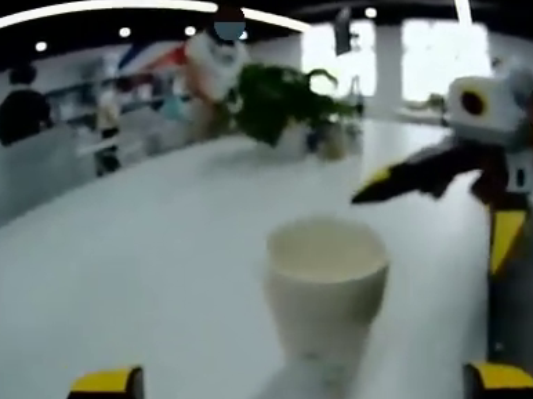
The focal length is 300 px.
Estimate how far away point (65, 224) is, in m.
0.540
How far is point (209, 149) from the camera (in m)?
1.136
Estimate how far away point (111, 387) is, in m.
0.078
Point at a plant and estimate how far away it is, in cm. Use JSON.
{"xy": [271, 98], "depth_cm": 69.7}
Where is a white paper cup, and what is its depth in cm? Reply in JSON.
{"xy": [329, 263], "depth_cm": 17.8}
